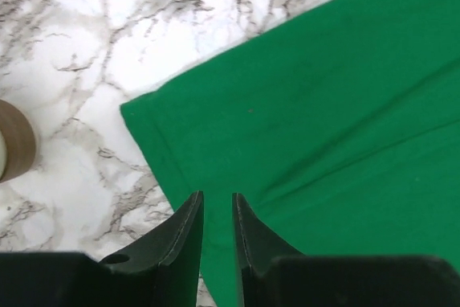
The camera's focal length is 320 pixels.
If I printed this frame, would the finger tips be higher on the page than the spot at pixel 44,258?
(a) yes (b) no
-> (a) yes
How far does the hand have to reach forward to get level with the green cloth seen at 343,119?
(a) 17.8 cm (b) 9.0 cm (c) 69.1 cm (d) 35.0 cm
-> (b) 9.0 cm
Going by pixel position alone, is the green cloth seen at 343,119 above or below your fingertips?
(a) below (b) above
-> (b) above
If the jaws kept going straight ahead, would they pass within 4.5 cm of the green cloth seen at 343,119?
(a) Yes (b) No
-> (b) No
